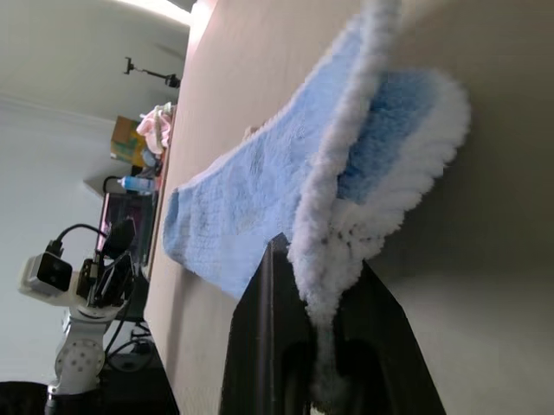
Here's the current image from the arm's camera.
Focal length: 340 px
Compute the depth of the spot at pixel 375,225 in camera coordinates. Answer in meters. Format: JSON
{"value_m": 0.071}
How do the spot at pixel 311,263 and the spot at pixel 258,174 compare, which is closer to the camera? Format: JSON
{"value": "spot at pixel 311,263"}
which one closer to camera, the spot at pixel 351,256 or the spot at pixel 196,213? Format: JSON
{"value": "spot at pixel 351,256"}
